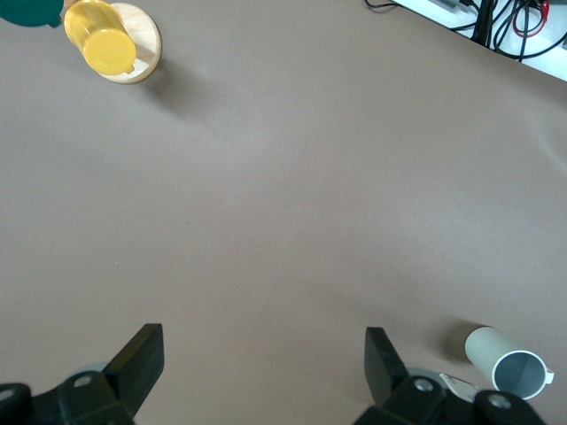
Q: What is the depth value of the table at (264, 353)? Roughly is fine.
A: It's about 639 millimetres away.
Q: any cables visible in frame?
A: Yes, top right
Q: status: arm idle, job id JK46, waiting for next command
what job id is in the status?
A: JK46
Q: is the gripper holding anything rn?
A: No, nothing between the fingers
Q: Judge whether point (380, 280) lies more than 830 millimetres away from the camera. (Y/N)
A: N
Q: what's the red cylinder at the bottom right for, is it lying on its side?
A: It's white, not red, and yes, it's on its side
